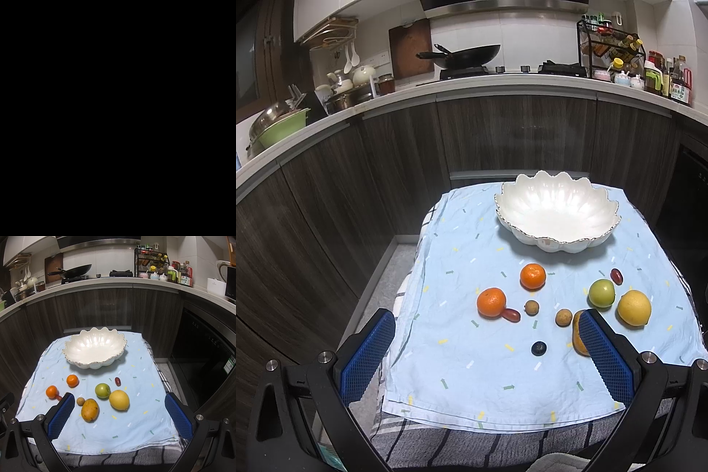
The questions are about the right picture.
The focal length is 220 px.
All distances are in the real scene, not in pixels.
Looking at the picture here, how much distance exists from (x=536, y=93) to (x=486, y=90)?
0.171 metres

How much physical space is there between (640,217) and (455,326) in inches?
20.04

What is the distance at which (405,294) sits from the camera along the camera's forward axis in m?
0.388

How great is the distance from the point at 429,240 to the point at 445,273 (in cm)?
10.2

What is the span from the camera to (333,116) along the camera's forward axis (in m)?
0.631

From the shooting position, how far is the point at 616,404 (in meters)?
0.186

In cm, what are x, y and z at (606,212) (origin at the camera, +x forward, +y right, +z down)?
(44.1, 30.5, -5.7)

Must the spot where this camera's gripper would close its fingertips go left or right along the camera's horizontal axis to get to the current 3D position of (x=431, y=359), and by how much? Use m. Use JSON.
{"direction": "left", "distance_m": 0.070}

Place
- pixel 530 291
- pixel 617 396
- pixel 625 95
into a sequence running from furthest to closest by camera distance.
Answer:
pixel 625 95, pixel 530 291, pixel 617 396

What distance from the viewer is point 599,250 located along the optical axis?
408mm

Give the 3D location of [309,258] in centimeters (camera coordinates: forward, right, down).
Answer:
(60.7, -55.2, 6.7)

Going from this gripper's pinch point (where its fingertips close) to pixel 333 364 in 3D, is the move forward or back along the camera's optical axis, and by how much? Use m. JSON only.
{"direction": "back", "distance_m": 0.069}

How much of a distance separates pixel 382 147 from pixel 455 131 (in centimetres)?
33.3

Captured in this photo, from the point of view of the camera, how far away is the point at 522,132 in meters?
0.740

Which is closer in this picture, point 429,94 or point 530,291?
point 530,291

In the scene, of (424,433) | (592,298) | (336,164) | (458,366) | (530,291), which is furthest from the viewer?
(336,164)

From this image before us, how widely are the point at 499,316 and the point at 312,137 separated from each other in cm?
79.2

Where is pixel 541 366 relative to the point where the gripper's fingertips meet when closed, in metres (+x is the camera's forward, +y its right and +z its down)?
(0.130, 0.085, 0.137)

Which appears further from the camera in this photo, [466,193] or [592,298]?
[466,193]

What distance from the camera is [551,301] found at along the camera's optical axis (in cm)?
34.2

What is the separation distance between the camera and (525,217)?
1.696 feet

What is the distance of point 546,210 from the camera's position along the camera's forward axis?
532 mm

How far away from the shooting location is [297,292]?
1.771 ft

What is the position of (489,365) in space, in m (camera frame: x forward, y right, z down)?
(0.271, 0.022, 0.179)

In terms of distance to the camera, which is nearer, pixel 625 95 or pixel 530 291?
pixel 530 291

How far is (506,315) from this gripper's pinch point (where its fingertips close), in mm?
216

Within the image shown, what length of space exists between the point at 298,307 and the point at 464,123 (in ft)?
2.812
